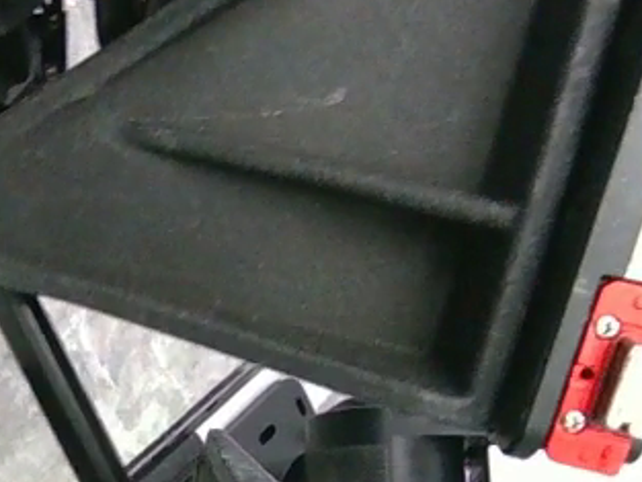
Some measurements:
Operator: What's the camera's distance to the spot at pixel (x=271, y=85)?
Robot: The camera is 4.4 in from the spot at pixel (x=271, y=85).
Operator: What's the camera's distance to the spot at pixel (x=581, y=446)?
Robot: The camera is 3.8 in from the spot at pixel (x=581, y=446).
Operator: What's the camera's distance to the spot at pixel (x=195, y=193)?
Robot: The camera is 4.5 in from the spot at pixel (x=195, y=193).
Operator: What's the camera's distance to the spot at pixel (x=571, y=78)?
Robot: The camera is 4.0 in from the spot at pixel (x=571, y=78).
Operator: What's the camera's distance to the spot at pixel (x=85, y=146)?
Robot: The camera is 4.5 in from the spot at pixel (x=85, y=146).
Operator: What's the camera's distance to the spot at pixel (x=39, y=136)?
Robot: The camera is 4.4 in from the spot at pixel (x=39, y=136).
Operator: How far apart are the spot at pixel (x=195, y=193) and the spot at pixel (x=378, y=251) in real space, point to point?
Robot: Roughly 0.9 in in a straight line.
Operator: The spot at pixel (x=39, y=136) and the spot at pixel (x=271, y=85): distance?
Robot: Around 1.2 in, point to point.
